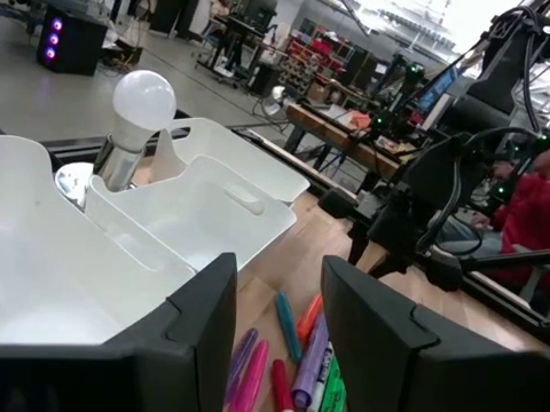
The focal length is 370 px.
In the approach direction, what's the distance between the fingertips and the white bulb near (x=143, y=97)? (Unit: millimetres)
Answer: 249 mm.
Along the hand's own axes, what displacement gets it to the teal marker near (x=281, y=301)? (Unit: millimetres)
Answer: 19 mm to the right, 173 mm down, 244 mm forward.
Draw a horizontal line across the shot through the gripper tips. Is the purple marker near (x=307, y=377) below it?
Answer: Yes.
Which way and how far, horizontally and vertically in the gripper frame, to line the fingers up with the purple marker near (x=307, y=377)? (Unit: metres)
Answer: 0.035 m to the right, 0.184 m down.
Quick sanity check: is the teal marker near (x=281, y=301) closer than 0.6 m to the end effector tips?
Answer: Yes.
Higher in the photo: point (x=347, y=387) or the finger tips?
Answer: The finger tips.
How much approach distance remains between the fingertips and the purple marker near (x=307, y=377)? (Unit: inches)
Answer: 5.8 in.
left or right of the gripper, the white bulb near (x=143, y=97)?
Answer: Left.
